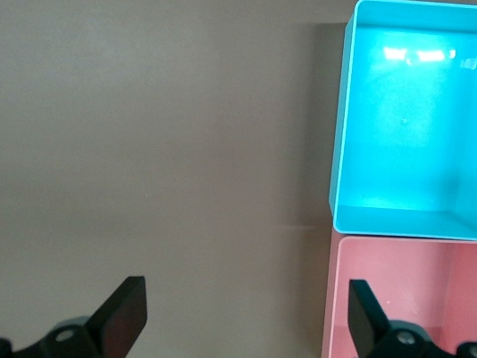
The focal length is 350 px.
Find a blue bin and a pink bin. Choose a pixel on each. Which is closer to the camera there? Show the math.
Blue bin: at (434, 78), depth ≈ 55.6 cm
Pink bin: at (434, 284), depth ≈ 61.7 cm
Compare the depths: 55.6 < 61.7
Closer: blue bin
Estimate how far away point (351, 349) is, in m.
0.637
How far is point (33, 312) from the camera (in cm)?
62.8
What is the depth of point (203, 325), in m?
0.635
